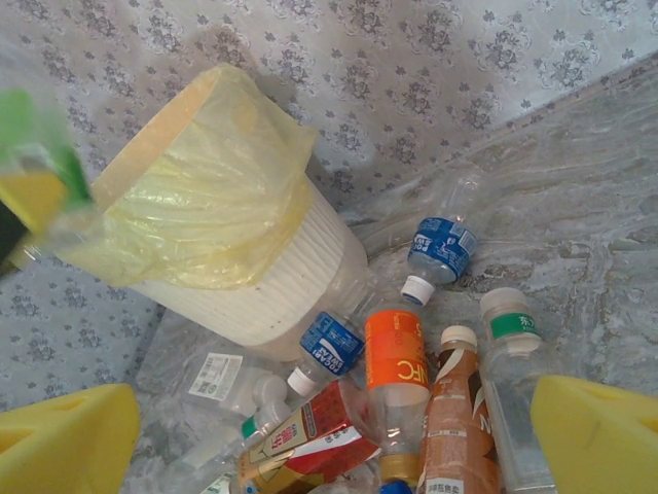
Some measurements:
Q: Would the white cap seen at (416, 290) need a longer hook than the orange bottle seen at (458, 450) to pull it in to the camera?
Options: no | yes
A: yes
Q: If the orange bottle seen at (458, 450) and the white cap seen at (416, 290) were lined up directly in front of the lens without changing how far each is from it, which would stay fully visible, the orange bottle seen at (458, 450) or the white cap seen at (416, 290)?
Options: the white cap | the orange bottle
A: the orange bottle
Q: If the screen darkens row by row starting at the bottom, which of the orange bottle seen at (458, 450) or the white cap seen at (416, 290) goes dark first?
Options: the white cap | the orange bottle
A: the orange bottle
